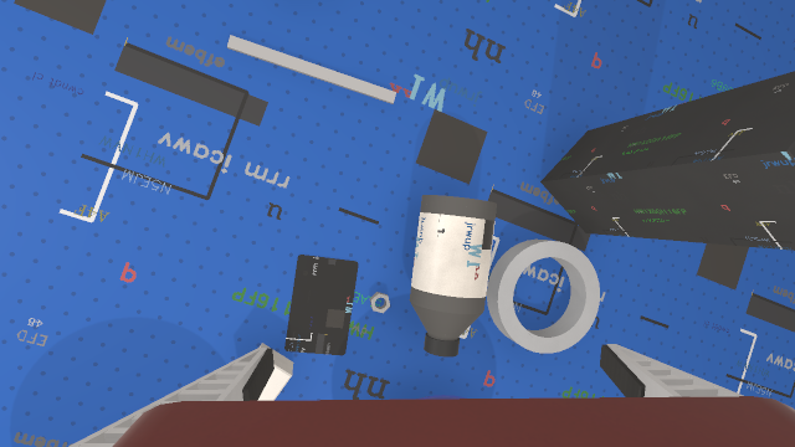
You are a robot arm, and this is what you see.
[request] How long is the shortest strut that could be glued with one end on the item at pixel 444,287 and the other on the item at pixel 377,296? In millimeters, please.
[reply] 20
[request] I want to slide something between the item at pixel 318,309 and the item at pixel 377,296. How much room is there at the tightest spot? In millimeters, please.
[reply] 15
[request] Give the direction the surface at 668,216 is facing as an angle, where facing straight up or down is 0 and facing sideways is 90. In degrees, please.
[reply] 90
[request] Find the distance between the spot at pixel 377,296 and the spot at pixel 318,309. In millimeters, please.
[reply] 53
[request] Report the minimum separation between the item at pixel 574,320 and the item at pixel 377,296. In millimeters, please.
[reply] 97
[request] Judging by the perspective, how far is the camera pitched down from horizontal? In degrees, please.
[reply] 78
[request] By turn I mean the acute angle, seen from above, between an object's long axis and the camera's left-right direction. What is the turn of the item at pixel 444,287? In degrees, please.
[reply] 83
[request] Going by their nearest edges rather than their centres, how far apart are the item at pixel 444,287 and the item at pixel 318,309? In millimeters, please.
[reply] 50
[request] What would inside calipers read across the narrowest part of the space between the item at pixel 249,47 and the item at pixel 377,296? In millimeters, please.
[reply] 172
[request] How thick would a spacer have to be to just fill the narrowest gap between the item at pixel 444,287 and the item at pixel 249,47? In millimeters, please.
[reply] 88
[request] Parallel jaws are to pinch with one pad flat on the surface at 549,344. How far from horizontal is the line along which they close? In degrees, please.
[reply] 89
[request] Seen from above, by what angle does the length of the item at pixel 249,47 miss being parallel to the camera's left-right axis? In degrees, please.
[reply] 16
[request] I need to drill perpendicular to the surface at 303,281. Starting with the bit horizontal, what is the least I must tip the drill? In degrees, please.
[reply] 90
